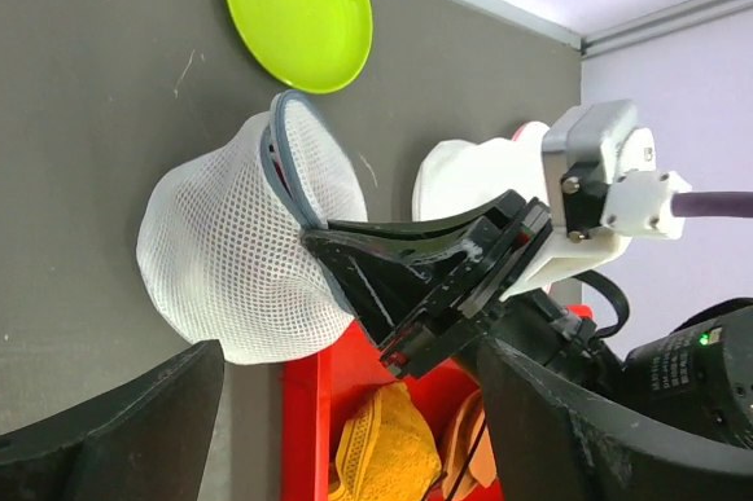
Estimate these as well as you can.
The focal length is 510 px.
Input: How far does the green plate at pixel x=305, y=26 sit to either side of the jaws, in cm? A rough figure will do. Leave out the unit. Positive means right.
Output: -4
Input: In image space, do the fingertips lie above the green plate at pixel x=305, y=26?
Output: no
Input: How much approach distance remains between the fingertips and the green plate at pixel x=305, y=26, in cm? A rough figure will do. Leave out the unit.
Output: 38
